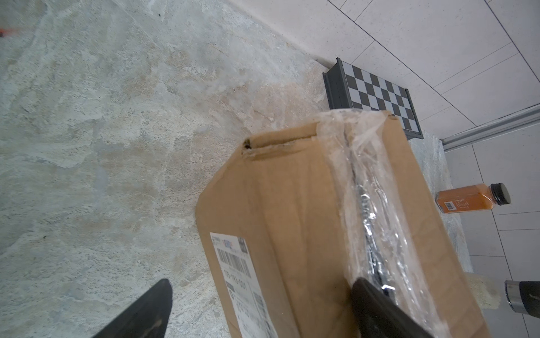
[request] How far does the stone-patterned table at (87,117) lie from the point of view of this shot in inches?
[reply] 7.3 inches
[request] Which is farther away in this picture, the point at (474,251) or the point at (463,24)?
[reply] the point at (474,251)
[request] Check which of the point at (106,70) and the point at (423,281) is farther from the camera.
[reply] the point at (106,70)
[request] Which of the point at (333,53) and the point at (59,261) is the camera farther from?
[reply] the point at (333,53)
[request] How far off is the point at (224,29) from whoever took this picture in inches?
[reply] 11.6 inches
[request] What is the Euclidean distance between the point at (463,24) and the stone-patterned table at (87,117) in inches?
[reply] 23.1 inches
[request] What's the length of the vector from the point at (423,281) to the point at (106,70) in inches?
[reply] 12.6 inches
